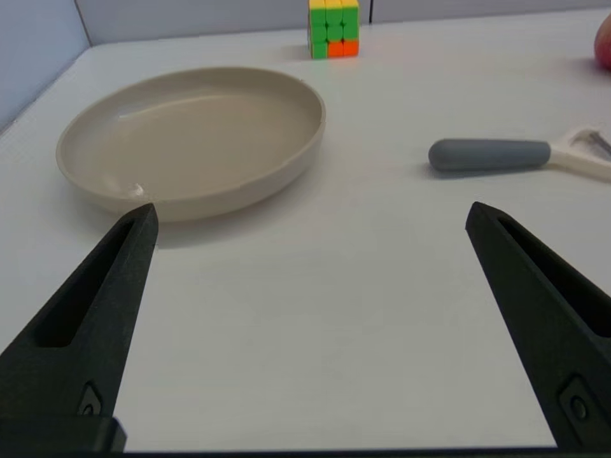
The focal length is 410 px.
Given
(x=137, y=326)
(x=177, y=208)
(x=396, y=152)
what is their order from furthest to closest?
(x=396, y=152), (x=177, y=208), (x=137, y=326)

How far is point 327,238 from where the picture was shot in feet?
0.87

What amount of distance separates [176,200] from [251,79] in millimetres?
195

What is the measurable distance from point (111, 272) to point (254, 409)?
123 millimetres

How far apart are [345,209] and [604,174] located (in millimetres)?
189

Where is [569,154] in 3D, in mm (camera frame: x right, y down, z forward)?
(192, -54, 307)

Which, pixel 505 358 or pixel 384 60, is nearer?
pixel 505 358

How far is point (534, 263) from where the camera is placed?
0.310ft

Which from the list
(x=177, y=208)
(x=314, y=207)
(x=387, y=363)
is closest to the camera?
(x=387, y=363)

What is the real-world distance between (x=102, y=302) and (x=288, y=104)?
0.32 meters

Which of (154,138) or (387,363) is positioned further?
(154,138)

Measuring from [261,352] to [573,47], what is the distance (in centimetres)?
50.6

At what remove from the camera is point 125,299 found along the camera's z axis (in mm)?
91

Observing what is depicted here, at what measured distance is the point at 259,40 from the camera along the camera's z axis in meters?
0.55

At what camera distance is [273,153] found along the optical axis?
33.5 centimetres

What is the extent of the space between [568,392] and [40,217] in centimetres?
32.8

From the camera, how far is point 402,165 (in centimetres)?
32.2

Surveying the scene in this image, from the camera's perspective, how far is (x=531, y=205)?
0.28 m

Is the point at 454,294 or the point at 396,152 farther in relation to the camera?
the point at 396,152

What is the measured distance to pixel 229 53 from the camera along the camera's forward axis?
0.52 m

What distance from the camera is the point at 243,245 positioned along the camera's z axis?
264 millimetres

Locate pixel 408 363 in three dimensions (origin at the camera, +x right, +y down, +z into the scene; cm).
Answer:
(4.9, 6.5, 19.9)

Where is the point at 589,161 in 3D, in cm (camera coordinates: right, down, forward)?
(20.4, -4.8, 30.3)
